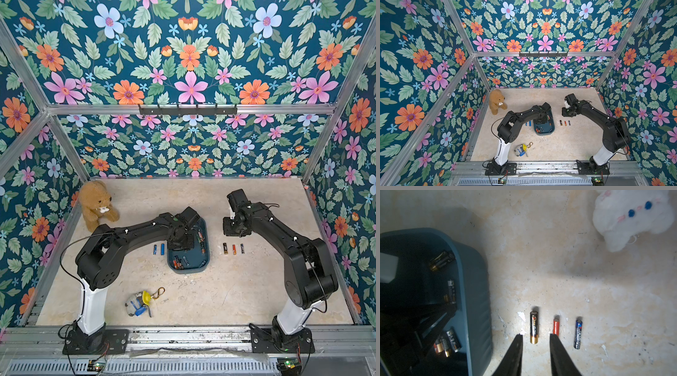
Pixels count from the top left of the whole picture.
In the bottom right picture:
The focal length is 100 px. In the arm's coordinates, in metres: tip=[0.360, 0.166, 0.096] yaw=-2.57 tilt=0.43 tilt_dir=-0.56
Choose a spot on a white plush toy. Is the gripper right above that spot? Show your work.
White plush toy: pixel (630, 217)
Going straight down, the gripper lands at: (543, 309)
Offset right in the image ≈ 0.095 m
Offset up in the image ≈ 0.115 m
Image right, in the arm's axes = (cos(yaw), sin(yaw)) = (cos(-2.57), sin(-2.57)) = (-0.841, -0.541)
Image up, in the arm's axes = (-sin(yaw), cos(yaw)) = (0.541, -0.841)
Move = offset right × image right + offset up × image up = 0.095 × (-0.841, -0.541) + 0.115 × (0.541, -0.841) = (-0.018, -0.148) m
New position = tip + move = (0.360, 0.166) + (-0.018, -0.148) = (0.342, 0.018) m
Length of the move = √((-0.018)² + (-0.148)²) = 0.149 m
Lined up (within 0.02 m)? 0.149 ≥ 0.02, so no
